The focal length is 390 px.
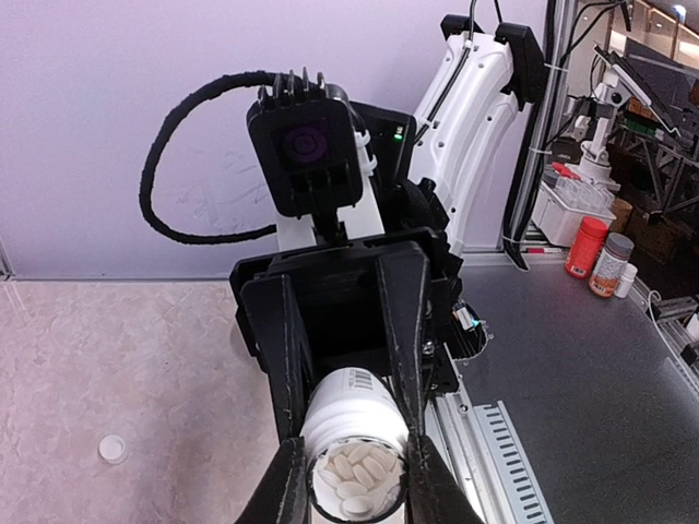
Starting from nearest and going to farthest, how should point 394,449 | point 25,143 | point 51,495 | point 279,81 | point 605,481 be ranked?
point 394,449 → point 279,81 → point 51,495 → point 605,481 → point 25,143

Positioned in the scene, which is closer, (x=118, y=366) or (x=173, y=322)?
(x=118, y=366)

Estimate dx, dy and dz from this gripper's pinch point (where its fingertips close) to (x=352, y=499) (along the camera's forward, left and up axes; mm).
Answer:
(-20, 1, -1)

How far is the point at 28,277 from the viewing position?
1.770 ft

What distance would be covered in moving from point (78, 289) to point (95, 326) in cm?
11.3

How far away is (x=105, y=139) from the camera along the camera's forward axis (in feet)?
1.634

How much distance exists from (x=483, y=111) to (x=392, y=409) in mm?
306

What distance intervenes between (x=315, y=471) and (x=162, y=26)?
0.571 meters

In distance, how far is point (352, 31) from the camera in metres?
0.469

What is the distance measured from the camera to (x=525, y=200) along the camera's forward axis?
0.627 metres

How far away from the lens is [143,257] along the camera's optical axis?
624 millimetres

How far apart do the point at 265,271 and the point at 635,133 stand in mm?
3894

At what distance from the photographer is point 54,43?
1.290 feet

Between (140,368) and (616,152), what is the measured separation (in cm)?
394.9

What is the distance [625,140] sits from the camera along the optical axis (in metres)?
3.037

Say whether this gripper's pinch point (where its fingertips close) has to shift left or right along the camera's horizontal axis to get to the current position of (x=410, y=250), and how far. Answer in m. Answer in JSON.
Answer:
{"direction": "right", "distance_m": 0.023}

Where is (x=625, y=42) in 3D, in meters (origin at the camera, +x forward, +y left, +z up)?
(2.789, -2.810, 2.262)

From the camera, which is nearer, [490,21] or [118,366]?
[118,366]

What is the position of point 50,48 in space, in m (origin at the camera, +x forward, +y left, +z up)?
(0.396, 0.457, 0.326)

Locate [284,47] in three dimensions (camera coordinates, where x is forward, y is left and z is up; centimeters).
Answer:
(47.1, 9.2, 29.7)

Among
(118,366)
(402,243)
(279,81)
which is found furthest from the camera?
(118,366)

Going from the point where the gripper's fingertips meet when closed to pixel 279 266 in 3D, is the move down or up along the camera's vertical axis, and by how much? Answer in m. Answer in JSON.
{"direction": "up", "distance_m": 0.049}

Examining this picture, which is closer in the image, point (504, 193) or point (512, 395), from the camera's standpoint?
point (512, 395)

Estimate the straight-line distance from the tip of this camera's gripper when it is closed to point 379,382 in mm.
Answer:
24

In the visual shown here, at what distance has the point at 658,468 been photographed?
0.312 metres

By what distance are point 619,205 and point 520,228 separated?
258.3cm

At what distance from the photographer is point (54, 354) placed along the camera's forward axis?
408 mm
